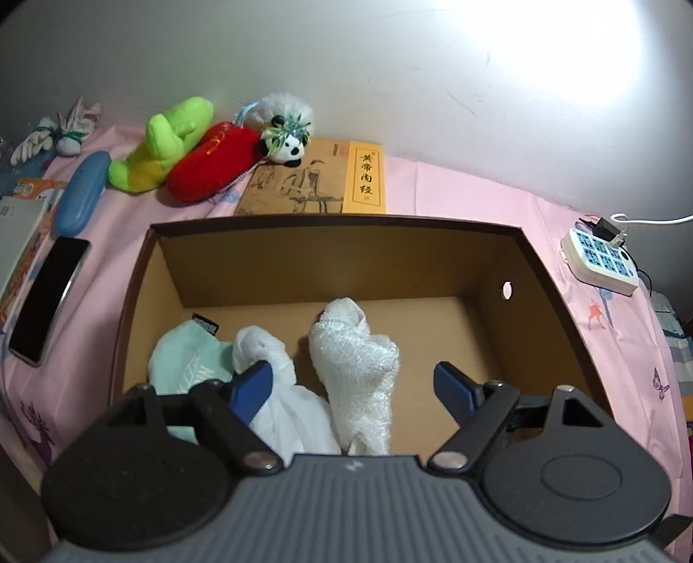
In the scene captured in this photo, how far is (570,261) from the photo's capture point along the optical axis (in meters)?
0.430

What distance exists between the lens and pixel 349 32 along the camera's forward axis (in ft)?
1.133

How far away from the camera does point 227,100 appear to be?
16.72 inches

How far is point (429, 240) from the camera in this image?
0.266 meters

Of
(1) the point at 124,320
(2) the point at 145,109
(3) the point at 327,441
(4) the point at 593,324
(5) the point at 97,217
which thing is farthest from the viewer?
(2) the point at 145,109

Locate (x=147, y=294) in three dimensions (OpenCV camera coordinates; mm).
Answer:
(-140, 5, 182)

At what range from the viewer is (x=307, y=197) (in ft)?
1.270

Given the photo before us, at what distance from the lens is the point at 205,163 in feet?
1.140

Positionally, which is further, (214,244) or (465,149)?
(465,149)

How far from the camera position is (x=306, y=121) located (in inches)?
16.58

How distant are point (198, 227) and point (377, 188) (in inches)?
10.73

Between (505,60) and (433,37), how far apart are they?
11.4 cm

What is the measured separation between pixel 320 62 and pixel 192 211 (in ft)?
0.914

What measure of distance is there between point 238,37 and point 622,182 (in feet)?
2.466

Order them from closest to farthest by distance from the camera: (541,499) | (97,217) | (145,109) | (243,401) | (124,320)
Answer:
1. (541,499)
2. (243,401)
3. (124,320)
4. (97,217)
5. (145,109)

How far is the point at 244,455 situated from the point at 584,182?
0.685 meters

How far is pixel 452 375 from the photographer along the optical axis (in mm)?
119

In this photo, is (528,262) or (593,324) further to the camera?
(593,324)

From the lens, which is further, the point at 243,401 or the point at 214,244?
the point at 214,244

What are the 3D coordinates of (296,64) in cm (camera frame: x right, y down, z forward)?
(-9.0, -32.7, 38.4)

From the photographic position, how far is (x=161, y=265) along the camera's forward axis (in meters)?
0.210

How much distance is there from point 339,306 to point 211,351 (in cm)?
11.6

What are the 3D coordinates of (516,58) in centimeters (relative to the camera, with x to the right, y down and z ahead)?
(23.7, -34.1, 34.6)
